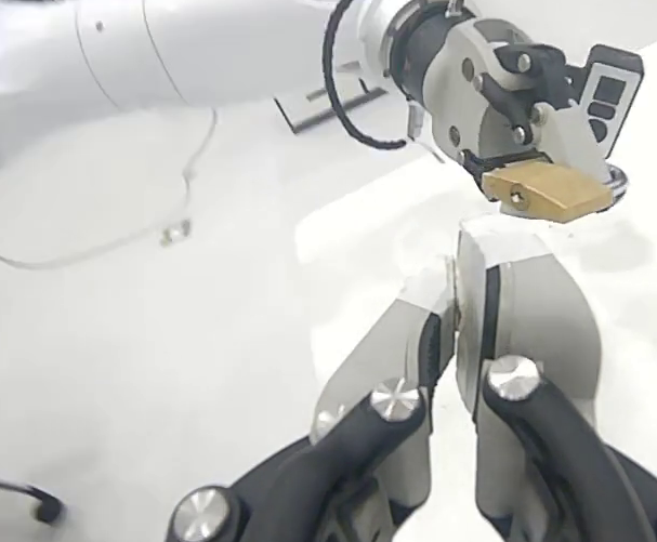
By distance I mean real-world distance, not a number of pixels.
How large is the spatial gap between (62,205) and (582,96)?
10.992ft

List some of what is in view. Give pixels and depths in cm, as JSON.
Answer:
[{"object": "keyhole", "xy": [518, 197], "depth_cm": 21.9}]

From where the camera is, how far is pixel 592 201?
198 mm

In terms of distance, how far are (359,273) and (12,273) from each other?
281.0 cm

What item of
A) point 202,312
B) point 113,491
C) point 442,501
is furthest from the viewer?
point 202,312

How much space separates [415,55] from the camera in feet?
0.990

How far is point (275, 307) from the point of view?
182.5 cm

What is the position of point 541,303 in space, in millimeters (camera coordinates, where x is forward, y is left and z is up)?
(96, -42, -6)

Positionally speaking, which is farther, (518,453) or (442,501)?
(442,501)

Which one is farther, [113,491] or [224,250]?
[224,250]

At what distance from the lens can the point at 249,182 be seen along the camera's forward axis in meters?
2.522

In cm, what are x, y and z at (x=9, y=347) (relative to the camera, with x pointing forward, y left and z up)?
(235.5, 131.6, -31.7)

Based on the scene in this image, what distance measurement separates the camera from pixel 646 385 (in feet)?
1.024

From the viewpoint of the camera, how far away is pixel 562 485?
2.80 inches

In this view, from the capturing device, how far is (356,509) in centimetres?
8.4

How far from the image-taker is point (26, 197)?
351.4 centimetres

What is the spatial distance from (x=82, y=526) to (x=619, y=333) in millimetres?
1648

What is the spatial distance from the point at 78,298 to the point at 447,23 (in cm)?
241.9
